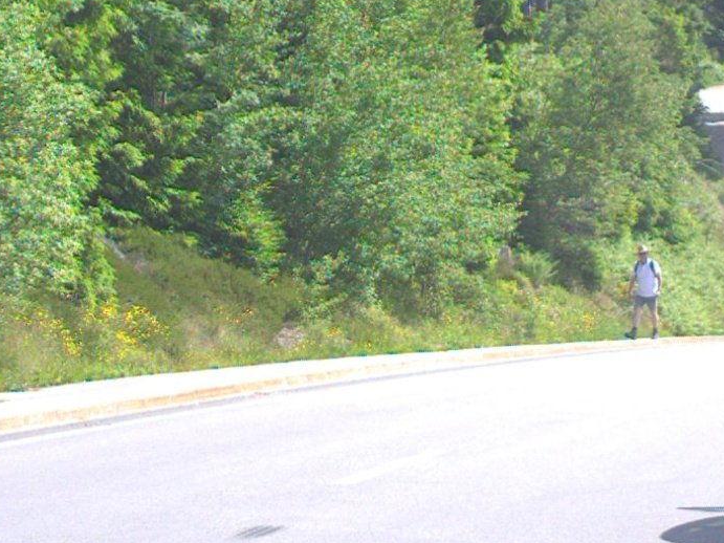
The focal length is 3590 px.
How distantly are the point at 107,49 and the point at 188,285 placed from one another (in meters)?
4.82

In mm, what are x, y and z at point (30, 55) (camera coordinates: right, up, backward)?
(-3502, 2266, -37927)

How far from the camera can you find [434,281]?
6321 cm

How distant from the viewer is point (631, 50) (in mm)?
78681

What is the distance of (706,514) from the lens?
21.1m

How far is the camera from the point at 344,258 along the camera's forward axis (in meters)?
58.0

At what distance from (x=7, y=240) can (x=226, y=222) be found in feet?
53.1

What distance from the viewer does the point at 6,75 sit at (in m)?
40.0

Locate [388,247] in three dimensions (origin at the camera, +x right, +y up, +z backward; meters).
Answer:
(0.44, 0.38, -59.33)

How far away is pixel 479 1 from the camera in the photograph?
210 feet

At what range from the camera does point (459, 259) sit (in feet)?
208

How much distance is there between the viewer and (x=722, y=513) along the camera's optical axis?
20.9m

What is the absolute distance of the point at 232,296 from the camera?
51.9 metres

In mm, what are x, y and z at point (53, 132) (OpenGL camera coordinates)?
(-3342, 1502, -38986)

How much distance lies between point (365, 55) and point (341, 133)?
1593 millimetres

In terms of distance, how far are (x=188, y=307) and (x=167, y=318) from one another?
57.3 inches
